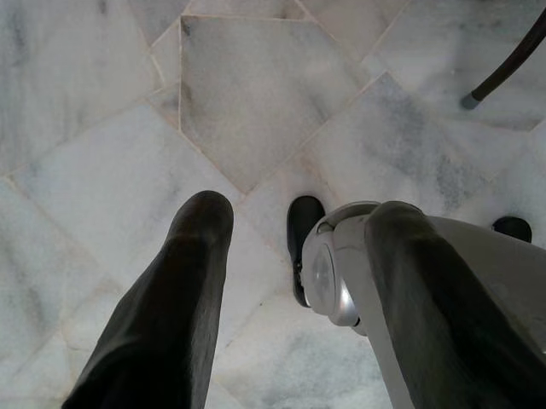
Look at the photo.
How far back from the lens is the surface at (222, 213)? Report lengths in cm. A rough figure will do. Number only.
10
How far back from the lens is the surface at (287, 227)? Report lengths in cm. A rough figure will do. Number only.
62
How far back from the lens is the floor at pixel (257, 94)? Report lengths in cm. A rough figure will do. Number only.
62
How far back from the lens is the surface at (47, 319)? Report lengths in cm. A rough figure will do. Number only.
65
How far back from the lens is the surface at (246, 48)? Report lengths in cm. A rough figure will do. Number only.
61
